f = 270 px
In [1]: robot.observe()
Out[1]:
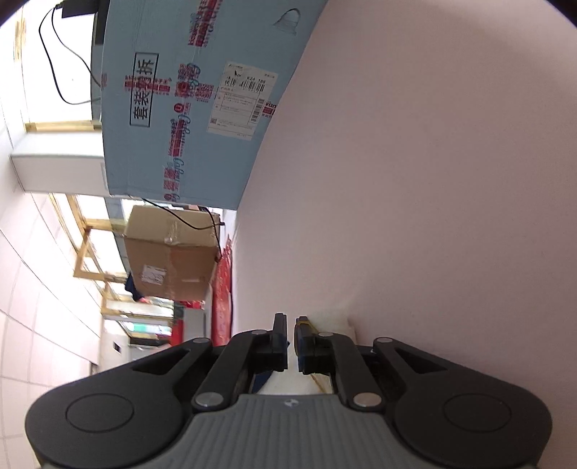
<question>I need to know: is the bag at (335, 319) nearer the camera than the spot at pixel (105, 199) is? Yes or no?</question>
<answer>yes</answer>
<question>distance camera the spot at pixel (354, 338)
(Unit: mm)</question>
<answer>151 mm</answer>
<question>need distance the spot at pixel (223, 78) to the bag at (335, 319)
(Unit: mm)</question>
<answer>342 mm</answer>
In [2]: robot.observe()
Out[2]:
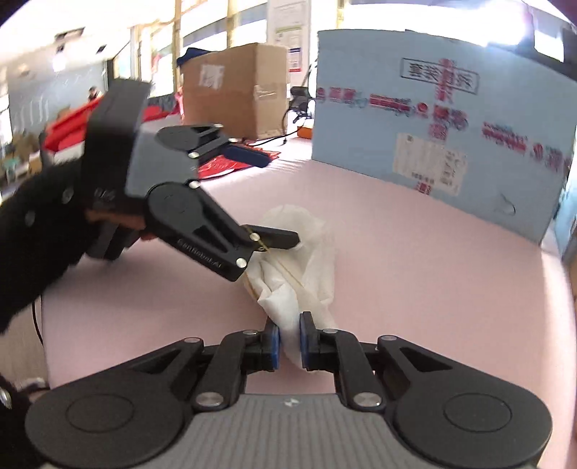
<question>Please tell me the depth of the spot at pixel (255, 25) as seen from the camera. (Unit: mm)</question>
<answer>2283 mm</answer>
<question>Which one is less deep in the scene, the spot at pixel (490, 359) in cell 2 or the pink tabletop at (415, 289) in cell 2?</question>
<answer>the spot at pixel (490, 359) in cell 2</answer>
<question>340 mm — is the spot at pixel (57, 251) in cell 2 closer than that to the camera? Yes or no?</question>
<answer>yes</answer>
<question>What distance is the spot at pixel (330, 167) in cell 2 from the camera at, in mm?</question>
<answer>493 mm</answer>
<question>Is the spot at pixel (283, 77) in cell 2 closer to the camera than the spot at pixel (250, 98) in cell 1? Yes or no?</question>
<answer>no</answer>
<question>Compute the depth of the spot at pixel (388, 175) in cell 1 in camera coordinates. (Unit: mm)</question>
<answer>139 mm</answer>
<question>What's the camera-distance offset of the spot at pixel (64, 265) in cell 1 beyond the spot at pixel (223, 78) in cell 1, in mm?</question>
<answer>2471 mm</answer>
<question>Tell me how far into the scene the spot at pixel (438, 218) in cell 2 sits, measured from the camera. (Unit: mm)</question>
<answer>342 mm</answer>
